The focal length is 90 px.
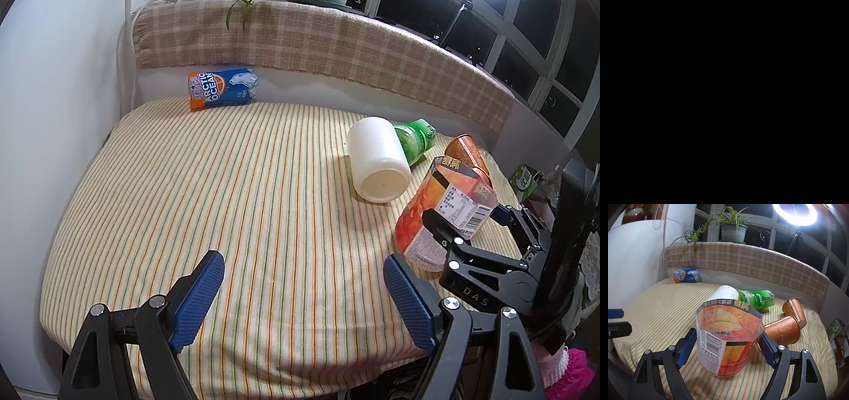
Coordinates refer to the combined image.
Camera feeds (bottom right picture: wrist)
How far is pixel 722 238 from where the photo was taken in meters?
0.405

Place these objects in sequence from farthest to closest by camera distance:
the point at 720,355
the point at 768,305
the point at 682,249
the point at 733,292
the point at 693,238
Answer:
the point at 682,249
the point at 693,238
the point at 768,305
the point at 733,292
the point at 720,355

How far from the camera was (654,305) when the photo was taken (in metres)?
0.250

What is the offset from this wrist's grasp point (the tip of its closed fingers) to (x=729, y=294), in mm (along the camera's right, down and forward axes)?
(6, -58, 85)

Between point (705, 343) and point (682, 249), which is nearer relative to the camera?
point (705, 343)

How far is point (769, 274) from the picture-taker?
0.338 meters

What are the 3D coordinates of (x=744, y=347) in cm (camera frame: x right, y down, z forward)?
(1.6, 3.8, 7.5)

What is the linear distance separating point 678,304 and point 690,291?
0.301 feet

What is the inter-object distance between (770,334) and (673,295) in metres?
0.336

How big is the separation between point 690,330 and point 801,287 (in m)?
0.453

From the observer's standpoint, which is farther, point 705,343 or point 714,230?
point 714,230

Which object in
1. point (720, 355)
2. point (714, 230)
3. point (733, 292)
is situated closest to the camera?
point (720, 355)

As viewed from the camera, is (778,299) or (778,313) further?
(778,299)

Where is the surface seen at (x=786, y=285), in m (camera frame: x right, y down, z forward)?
(0.263, -0.081, 0.340)

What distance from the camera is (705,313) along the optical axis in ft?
0.307

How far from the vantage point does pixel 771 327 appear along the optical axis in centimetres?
15.4

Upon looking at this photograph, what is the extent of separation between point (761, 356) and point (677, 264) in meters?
0.549

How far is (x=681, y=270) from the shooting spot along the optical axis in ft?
1.242

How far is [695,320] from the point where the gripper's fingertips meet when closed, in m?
0.127

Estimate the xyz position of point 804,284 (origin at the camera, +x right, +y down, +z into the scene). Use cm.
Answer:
(35.3, -8.9, 30.2)

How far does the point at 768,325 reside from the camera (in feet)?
0.537

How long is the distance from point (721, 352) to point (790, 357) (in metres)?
0.062

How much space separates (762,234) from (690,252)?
913 millimetres

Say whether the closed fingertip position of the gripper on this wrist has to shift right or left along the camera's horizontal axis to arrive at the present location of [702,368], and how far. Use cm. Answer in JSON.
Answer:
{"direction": "left", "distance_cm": 4.5}

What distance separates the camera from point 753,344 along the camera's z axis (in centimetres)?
8.1

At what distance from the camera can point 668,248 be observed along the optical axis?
0.385 meters

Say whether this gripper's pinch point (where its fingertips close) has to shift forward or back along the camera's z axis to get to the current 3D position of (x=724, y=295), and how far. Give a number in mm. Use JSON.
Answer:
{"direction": "forward", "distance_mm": 77}
